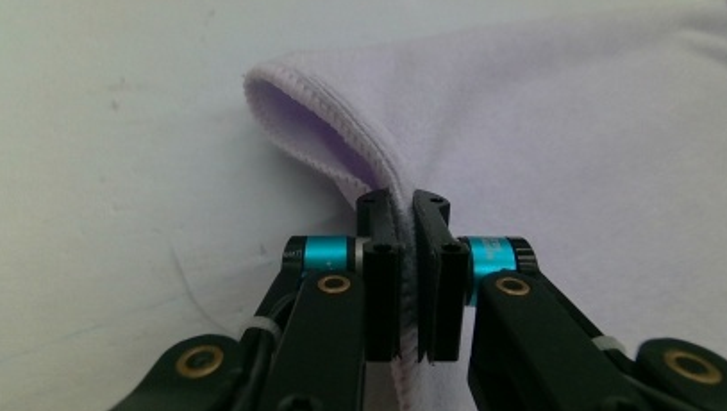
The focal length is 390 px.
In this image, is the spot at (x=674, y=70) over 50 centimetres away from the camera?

no

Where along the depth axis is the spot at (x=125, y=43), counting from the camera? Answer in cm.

roughly 14.3 centimetres

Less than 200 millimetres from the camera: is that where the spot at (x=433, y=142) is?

yes

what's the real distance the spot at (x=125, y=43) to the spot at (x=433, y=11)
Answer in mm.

roughly 148 millimetres

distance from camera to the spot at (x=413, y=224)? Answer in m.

roughly 0.095 metres

